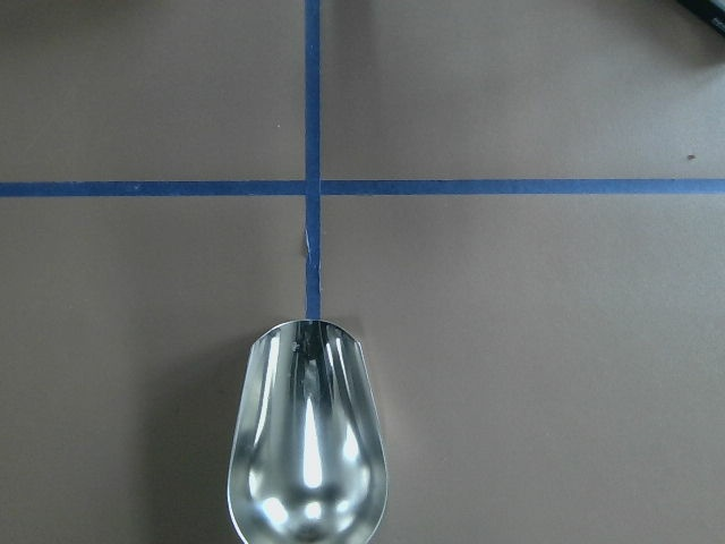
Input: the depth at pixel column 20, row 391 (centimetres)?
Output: 35.4 centimeters
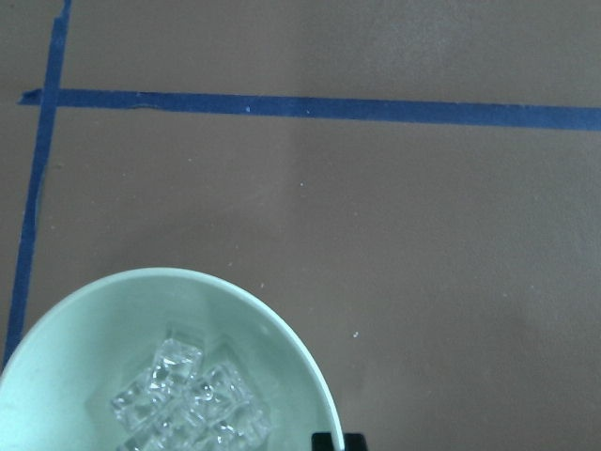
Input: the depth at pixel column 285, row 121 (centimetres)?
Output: 21.1 centimeters
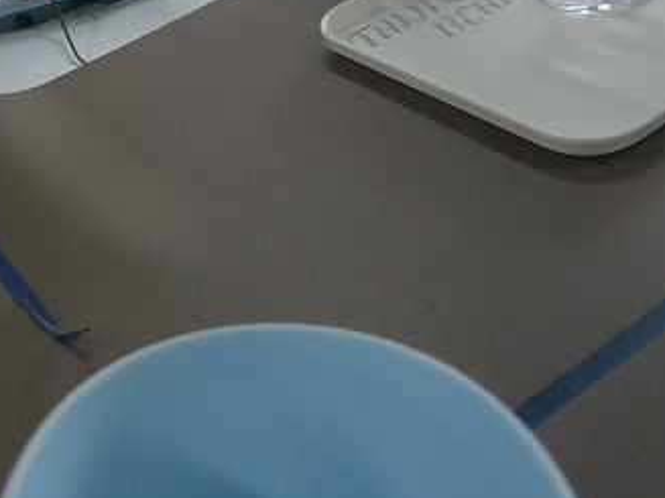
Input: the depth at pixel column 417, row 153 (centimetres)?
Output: 49.0 centimeters
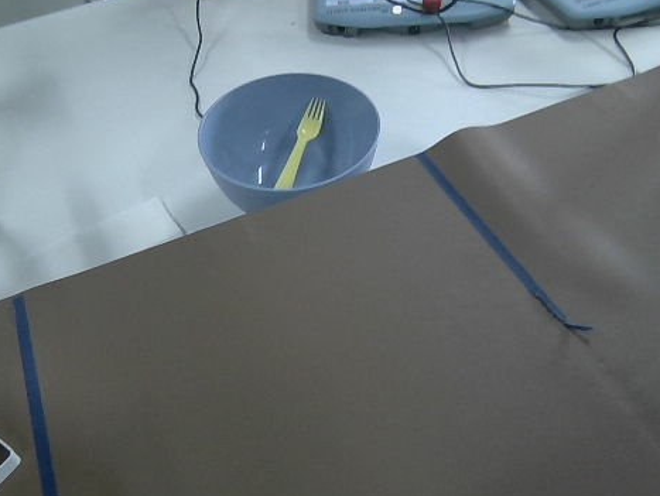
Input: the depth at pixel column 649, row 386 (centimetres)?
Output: 48.4 centimeters
